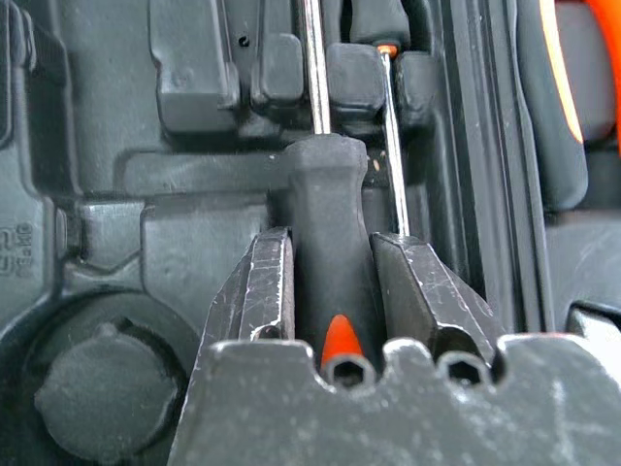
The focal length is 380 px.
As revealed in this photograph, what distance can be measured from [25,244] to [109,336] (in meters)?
0.031

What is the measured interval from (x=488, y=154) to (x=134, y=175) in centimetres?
10.4

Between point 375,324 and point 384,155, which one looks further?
point 384,155

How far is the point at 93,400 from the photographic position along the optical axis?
9.8 centimetres

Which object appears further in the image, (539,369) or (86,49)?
(86,49)

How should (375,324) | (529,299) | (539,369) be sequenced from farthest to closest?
1. (529,299)
2. (375,324)
3. (539,369)

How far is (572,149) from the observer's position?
4.35 inches

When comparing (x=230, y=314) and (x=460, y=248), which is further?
(x=460, y=248)

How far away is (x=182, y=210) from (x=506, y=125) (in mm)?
94

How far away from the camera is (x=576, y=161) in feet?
0.362

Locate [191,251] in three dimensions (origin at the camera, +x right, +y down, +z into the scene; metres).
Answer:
(-0.030, 0.006, 0.100)

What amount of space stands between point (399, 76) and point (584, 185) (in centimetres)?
6.3

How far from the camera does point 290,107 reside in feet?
0.360

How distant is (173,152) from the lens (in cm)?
11.8

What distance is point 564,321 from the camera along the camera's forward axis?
0.110 meters

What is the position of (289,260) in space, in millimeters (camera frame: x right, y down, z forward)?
(-4, 6, 82)

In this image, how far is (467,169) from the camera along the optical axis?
0.353 ft

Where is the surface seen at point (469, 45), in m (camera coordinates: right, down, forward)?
(0.047, -0.054, 0.111)

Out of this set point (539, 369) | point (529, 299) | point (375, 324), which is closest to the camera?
point (539, 369)

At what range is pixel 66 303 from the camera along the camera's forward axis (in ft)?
0.330

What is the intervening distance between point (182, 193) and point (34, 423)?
0.233ft

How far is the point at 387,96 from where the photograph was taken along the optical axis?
11.4 cm

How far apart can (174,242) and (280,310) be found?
51mm
